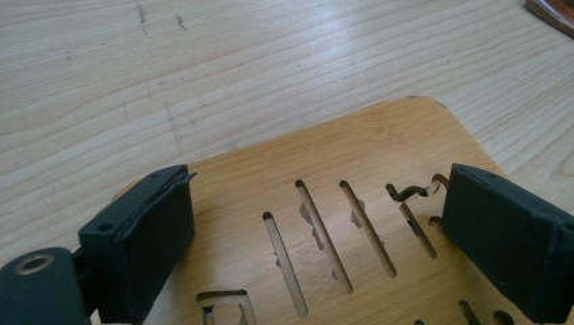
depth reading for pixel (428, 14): 17.7 cm.
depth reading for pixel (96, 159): 12.5 cm.
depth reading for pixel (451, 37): 16.5 cm.
